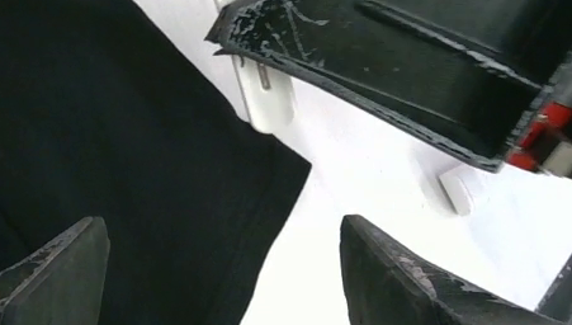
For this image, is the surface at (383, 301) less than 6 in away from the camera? yes
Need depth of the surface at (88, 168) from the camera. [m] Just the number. 0.210
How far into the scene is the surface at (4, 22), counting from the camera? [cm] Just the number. 20.7
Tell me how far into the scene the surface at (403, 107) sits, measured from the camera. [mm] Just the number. 146
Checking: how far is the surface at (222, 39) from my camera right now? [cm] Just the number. 14.0
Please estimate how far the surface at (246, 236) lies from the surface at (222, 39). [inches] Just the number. 5.1
